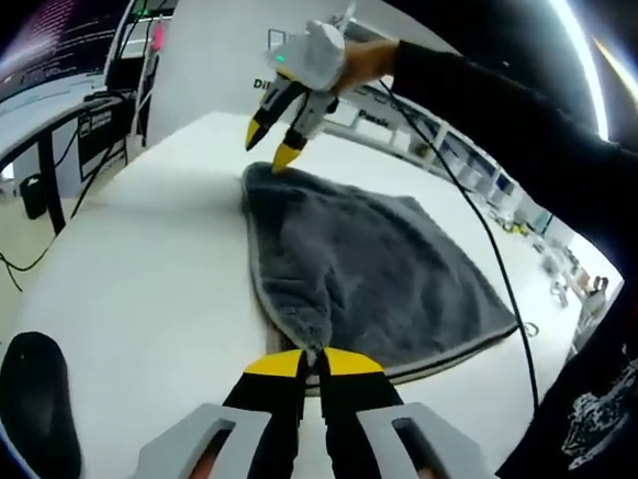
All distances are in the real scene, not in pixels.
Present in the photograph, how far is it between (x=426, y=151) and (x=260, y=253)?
330.8 cm

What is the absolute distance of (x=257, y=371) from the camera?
8.3cm

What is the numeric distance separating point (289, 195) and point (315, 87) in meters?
0.14

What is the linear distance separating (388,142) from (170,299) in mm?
2804

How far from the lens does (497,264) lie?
0.45m

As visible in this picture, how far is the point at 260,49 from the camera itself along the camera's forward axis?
1.82m

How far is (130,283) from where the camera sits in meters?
0.13

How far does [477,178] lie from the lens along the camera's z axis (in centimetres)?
298.5

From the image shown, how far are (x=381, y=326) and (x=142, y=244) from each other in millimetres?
213

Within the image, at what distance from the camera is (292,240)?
0.22m

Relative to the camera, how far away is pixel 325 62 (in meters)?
0.19

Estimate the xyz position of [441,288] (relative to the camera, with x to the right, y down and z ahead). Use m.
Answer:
(0.138, 0.053, 0.231)

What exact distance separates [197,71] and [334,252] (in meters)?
2.67

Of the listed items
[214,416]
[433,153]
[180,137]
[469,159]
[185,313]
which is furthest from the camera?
[469,159]

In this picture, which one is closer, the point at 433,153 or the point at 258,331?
the point at 258,331

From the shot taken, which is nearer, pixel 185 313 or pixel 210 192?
pixel 185 313

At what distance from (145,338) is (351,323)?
14.2cm

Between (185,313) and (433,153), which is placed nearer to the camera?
(185,313)

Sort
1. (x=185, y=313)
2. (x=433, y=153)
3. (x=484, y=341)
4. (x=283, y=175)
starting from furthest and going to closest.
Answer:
(x=433, y=153) > (x=283, y=175) > (x=484, y=341) > (x=185, y=313)

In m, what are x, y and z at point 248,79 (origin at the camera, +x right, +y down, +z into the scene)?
(-0.738, -1.737, 2.009)

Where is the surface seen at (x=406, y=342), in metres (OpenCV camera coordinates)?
(0.069, 0.079, 0.160)

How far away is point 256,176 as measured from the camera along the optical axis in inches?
12.15

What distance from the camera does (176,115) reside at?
1.94 meters
